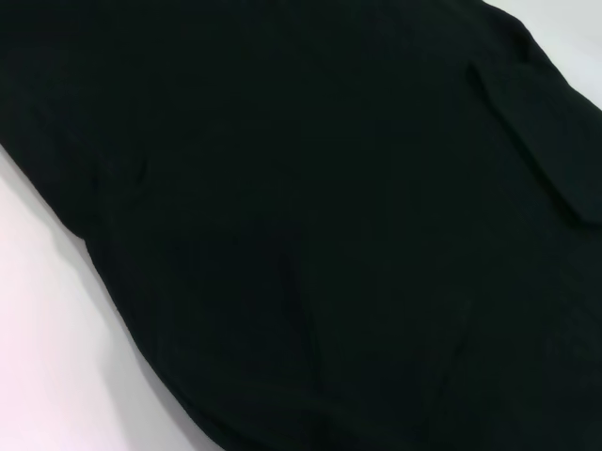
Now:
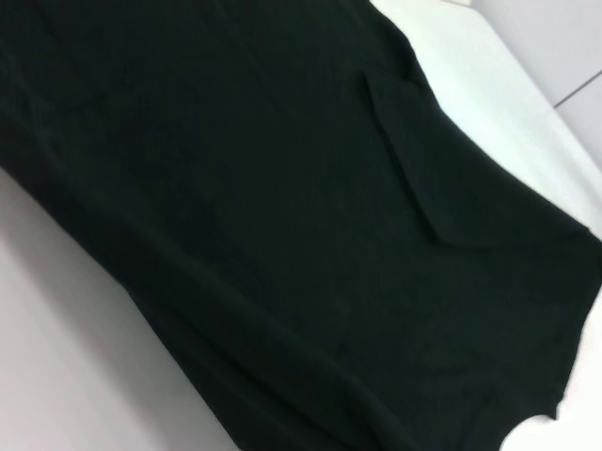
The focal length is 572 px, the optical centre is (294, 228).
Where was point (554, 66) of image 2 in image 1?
out of view
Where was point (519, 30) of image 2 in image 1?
out of view
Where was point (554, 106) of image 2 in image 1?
out of view
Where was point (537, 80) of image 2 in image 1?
out of view
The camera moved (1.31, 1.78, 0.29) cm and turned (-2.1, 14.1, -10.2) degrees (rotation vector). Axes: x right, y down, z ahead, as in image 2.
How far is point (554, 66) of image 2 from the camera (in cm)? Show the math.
In image 1: out of view, so can't triangulate
Estimated depth ≈ 84.5 cm
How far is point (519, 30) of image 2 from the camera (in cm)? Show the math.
In image 1: out of view, so can't triangulate
Estimated depth ≈ 86.4 cm
